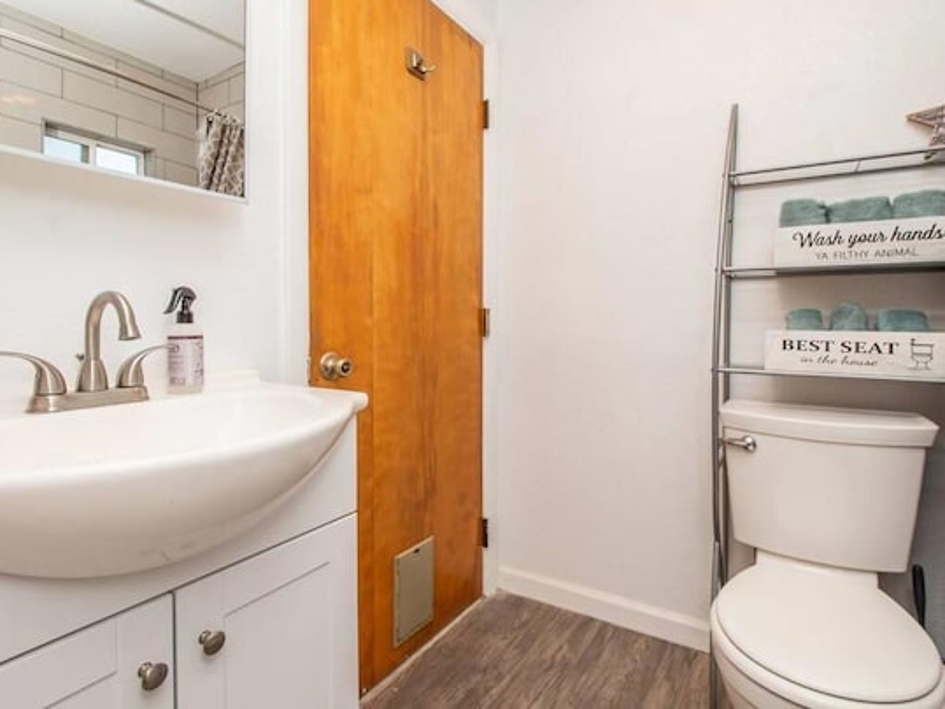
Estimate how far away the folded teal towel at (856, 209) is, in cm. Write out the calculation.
Edges: (827, 212), (891, 207)
Real size ~ 15.5 cm
Apparent size = sqrt((891 - 827)**2 + (212 - 207)**2) = 64 px
Focal length ~ 520 px
Distance from the camera = focal length * real size / apparent size = 520 * 15.5 / 64 = 125.9 cm
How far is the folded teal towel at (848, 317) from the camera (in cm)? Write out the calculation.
Edges: (829, 317), (867, 317)
Real size ~ 9.5 cm
Apparent size = 867 - 829 = 38 px
Distance from the camera = focal length * real size / apparent size = 520 * 9.5 / 38 = 130.0 cm
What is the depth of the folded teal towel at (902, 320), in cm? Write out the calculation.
Edges: (876, 320), (928, 320)
Real size ~ 12.3 cm
Apparent size = 928 - 876 = 52 px
Distance from the camera = focal length * real size / apparent size = 520 * 12.3 / 52 = 123.0 cm
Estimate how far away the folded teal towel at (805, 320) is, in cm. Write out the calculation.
Edges: (784, 319), (824, 319)
Real size ~ 10.2 cm
Apparent size = 824 - 784 = 40 px
Distance from the camera = focal length * real size / apparent size = 520 * 10.2 / 40 = 132.6 cm
